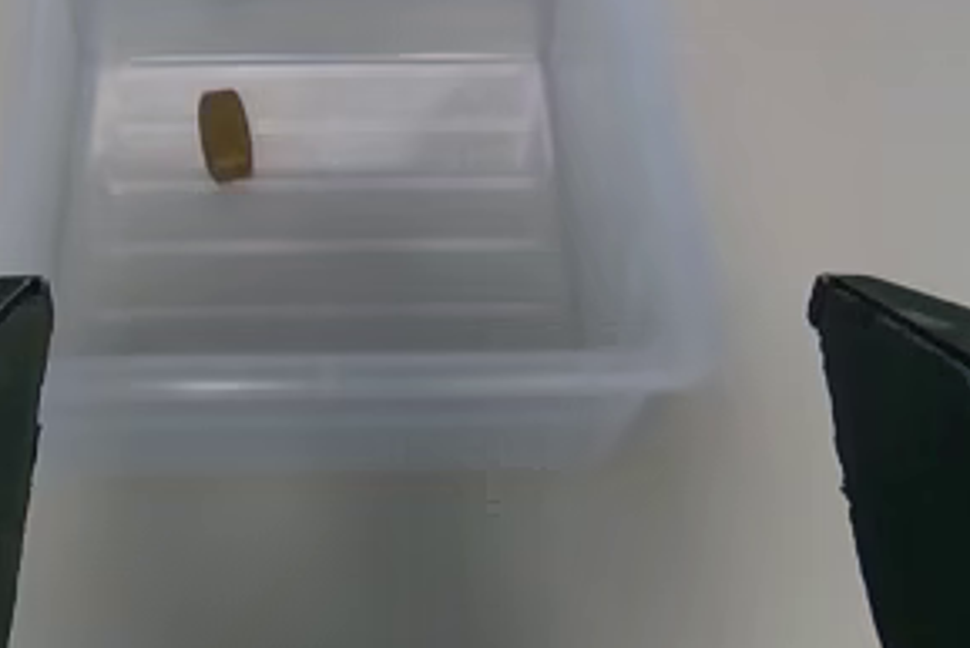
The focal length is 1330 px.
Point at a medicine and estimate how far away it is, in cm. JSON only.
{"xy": [223, 122], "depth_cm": 24.6}
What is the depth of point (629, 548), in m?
0.211
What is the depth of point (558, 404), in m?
0.207
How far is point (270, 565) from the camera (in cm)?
21.1
